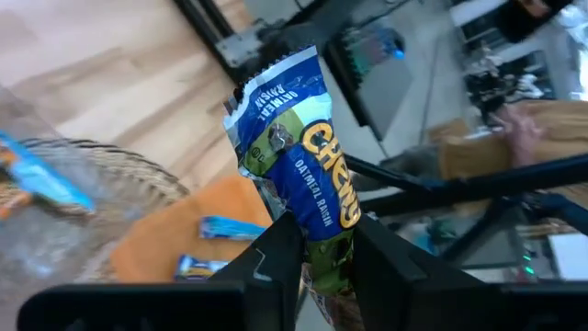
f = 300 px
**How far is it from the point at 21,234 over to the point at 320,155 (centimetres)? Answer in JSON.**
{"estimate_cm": 36.0}

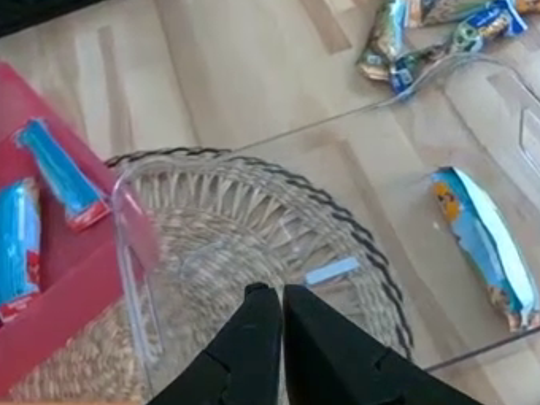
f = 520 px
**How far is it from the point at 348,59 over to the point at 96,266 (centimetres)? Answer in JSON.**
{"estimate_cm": 29.5}

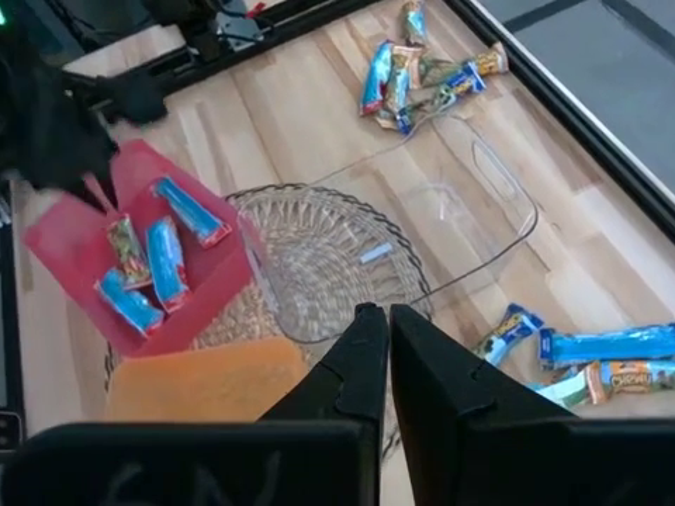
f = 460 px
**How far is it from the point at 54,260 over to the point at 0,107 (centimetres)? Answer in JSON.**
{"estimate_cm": 27.2}

